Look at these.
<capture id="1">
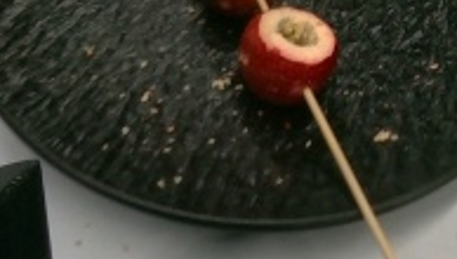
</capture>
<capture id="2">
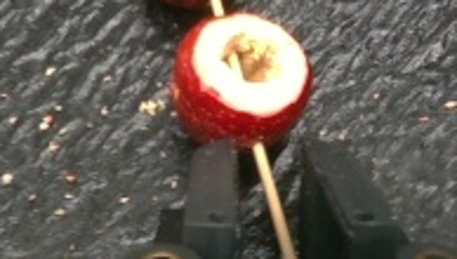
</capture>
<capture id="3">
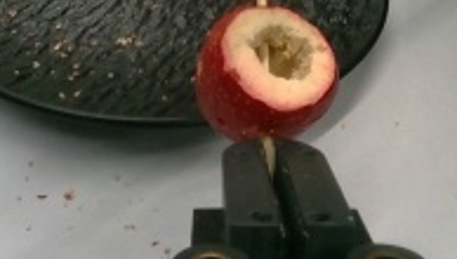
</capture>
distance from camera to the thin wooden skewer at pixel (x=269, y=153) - 9.5 centimetres
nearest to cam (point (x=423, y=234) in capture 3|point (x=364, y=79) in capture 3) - Point (x=423, y=234) in capture 3
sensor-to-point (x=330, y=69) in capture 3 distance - 9.2 centimetres
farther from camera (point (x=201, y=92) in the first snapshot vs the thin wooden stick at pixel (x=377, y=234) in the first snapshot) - Point (x=201, y=92) in the first snapshot
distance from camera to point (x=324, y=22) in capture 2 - 13.7 centimetres
